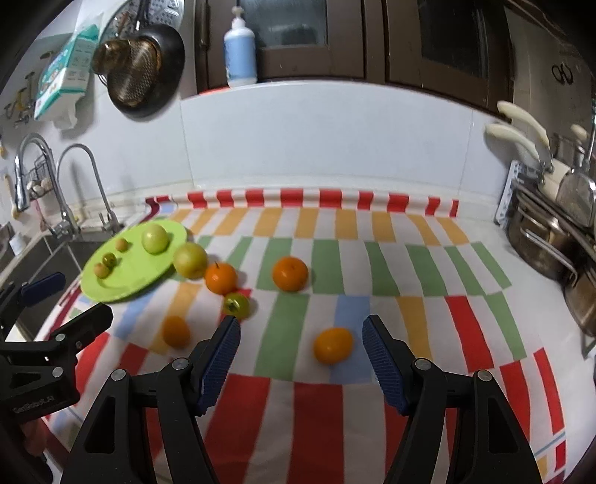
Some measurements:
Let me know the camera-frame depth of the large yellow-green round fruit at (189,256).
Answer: 26.6 cm or so.
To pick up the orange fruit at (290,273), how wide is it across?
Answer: Approximately 4.1 cm.
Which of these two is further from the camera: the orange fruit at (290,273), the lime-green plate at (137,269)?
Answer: The lime-green plate is further.
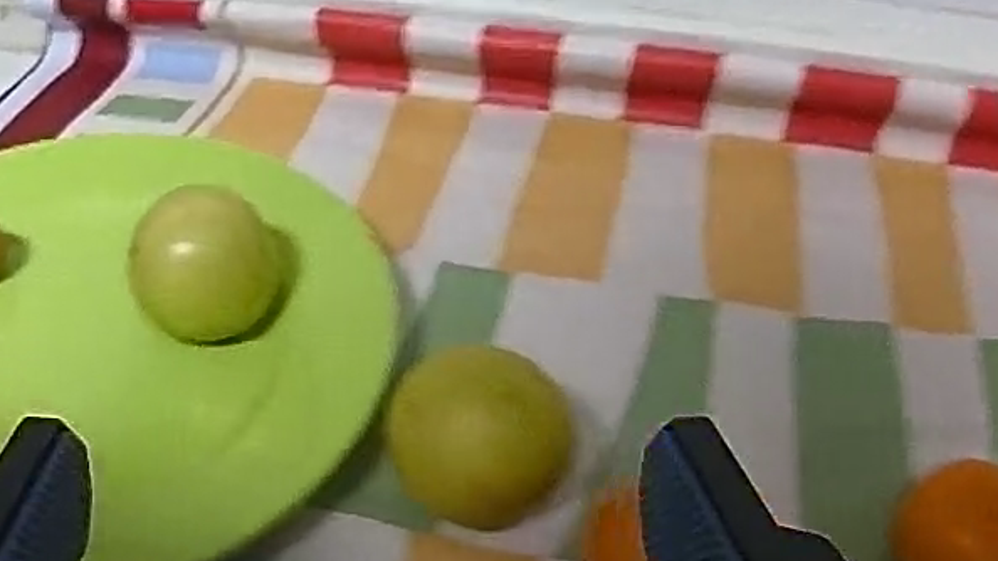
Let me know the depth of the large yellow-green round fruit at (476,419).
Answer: 25.2 cm or so.
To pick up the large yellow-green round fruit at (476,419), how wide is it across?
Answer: Approximately 4.9 cm.
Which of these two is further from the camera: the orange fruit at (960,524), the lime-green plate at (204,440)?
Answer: The lime-green plate is further.
